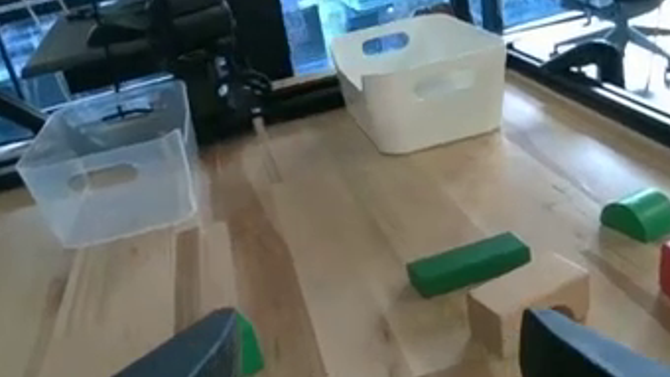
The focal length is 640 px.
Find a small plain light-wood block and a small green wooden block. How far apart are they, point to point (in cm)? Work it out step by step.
Small plain light-wood block: pixel (544, 285), depth ≈ 34.5 cm
Small green wooden block: pixel (641, 216), depth ≈ 41.0 cm
Difference across the image ≈ 9.3 cm
Depth difference = 41.0 - 34.5 = 6.5 cm
Distance = √(difference across the image² + depth difference²) = √(9.3² + 6.5²) = 11.3 cm
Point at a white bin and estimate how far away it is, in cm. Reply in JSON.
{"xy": [426, 77], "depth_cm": 57.1}
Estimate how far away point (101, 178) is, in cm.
52.6
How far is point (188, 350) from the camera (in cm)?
8.7
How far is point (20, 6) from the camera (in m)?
3.137
